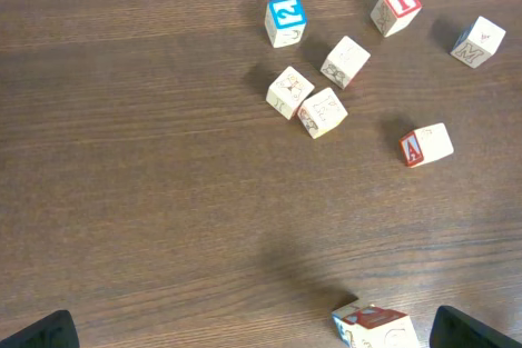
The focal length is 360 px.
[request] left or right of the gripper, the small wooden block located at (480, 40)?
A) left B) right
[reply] B
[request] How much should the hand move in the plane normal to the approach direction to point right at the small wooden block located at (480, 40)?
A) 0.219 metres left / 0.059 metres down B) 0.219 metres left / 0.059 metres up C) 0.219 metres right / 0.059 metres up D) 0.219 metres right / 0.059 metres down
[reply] C
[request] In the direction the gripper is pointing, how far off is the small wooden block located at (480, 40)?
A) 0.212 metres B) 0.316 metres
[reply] B
